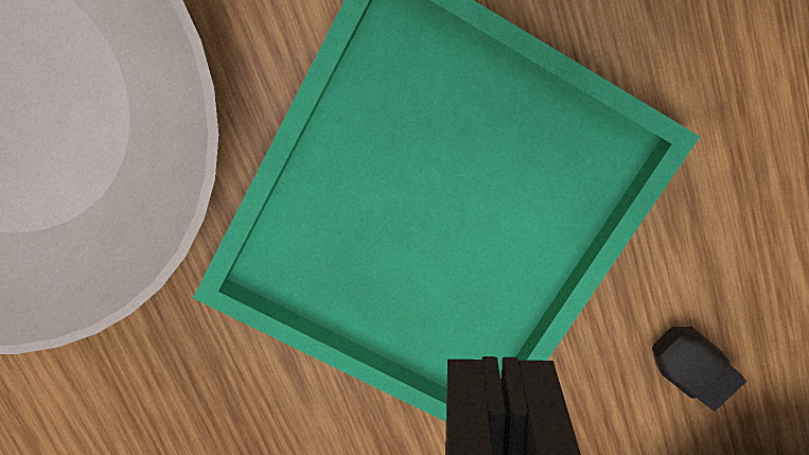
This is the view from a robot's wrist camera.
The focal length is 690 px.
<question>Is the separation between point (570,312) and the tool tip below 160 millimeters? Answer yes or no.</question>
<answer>Yes</answer>
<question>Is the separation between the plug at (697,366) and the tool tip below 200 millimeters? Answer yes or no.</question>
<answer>Yes</answer>
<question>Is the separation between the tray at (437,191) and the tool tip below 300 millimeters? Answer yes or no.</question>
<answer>Yes</answer>
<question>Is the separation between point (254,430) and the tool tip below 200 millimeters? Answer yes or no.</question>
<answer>Yes</answer>
